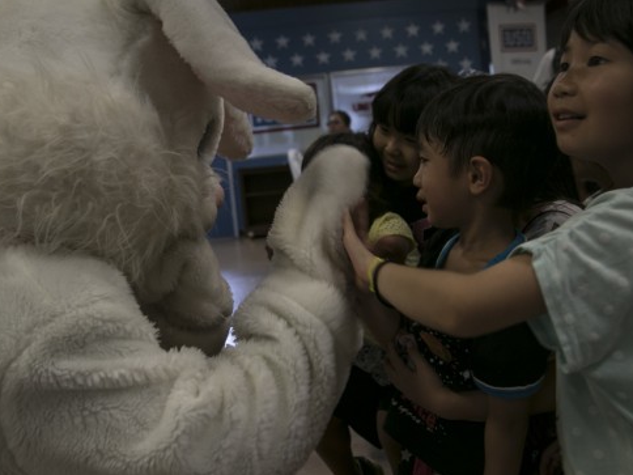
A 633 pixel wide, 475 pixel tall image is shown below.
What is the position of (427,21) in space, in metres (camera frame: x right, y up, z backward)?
(1.28, 2.50, -7.77)

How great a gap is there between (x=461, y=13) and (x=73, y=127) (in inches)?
303

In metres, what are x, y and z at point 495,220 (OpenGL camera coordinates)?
(0.27, 0.03, -1.01)

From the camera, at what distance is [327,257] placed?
843 mm

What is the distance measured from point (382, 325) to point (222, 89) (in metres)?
0.43

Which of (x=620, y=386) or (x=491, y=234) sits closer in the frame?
(x=620, y=386)

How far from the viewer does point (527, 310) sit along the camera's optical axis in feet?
2.62

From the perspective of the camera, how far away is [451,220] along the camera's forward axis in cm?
102

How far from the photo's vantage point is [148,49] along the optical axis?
0.81 meters

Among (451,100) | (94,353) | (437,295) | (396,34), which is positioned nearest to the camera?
(94,353)

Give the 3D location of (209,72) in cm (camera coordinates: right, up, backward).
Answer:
(-12, 19, -76)

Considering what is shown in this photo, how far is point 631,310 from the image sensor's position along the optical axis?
31.3 inches

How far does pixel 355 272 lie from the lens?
88 cm

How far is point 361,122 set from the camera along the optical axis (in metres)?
7.80

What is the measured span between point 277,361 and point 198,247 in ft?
0.68

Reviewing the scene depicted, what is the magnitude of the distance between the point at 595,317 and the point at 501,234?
257 millimetres

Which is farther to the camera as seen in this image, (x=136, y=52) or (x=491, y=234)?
(x=491, y=234)

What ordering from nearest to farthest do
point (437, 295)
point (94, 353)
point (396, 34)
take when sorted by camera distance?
1. point (94, 353)
2. point (437, 295)
3. point (396, 34)

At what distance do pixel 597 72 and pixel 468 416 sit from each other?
1.70 ft

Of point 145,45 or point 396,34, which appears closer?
point 145,45

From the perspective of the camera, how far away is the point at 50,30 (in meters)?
0.78

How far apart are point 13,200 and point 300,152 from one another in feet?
22.6

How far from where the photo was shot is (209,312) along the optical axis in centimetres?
90
